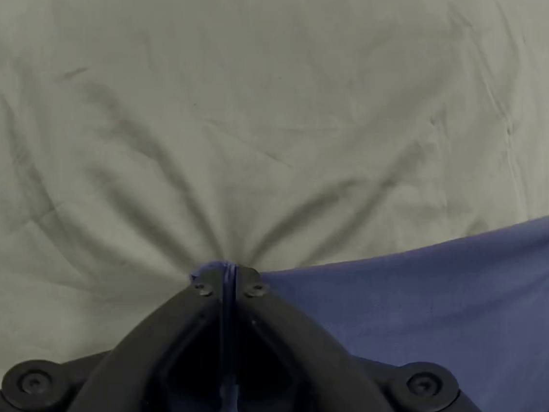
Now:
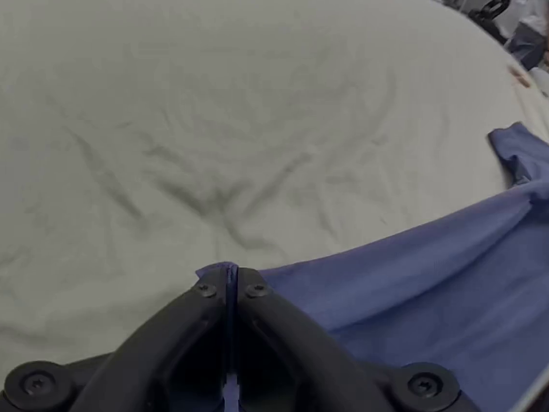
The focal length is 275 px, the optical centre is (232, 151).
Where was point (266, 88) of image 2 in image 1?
[349, 8]
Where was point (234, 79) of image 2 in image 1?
out of view
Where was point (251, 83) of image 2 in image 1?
out of view
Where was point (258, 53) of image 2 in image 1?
out of view
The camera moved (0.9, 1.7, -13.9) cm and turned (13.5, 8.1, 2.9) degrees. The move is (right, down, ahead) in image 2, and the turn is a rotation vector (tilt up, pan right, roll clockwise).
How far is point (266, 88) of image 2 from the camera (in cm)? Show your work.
Same point in image 1: (349, 8)
Lens distortion: too large to triangulate
Estimated depth ≈ 33.0 cm
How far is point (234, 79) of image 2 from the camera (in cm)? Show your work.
Same point in image 1: out of view, so can't triangulate
Estimated depth ≈ 33.5 cm
